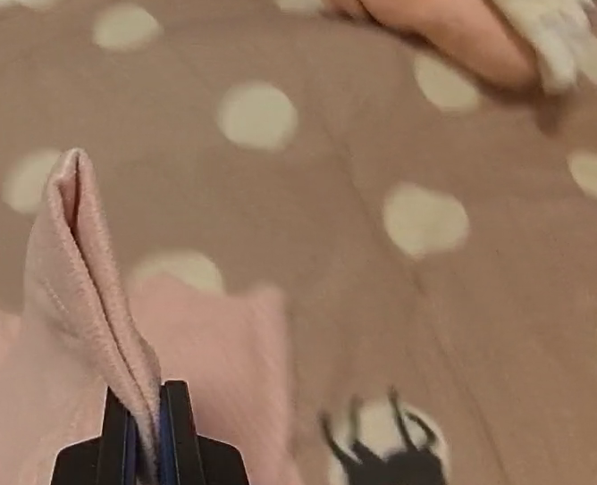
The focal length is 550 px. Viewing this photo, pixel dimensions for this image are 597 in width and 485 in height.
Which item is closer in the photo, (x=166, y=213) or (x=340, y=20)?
(x=166, y=213)

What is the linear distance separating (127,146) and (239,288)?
0.186m

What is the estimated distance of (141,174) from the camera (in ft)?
1.439

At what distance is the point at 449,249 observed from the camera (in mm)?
383

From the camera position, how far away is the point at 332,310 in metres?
0.346

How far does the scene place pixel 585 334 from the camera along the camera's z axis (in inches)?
13.08

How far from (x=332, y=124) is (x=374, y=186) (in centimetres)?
7.9

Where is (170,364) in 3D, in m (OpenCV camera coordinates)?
(-0.072, 0.071, 0.306)

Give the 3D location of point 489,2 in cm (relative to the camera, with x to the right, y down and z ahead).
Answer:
(18.5, -21.1, 44.8)

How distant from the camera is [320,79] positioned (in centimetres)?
49.5

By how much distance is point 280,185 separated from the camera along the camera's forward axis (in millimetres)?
430

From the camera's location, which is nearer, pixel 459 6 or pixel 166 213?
pixel 166 213

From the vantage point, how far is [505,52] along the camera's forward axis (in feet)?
1.509

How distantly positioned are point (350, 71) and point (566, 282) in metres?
0.268

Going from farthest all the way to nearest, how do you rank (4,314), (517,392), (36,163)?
(36,163) → (4,314) → (517,392)

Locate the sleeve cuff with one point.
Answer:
(88, 271)

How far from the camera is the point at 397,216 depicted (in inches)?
16.01

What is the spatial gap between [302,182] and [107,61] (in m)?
0.228
